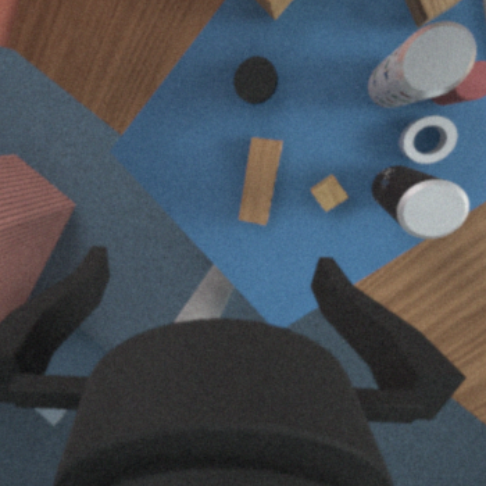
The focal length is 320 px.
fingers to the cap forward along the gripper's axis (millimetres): 299
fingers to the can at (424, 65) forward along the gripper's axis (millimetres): 154
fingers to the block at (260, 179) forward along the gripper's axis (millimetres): 271
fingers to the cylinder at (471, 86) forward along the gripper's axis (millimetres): 197
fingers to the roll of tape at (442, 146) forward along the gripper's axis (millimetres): 231
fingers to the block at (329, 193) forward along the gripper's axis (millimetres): 233
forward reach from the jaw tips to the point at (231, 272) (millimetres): 264
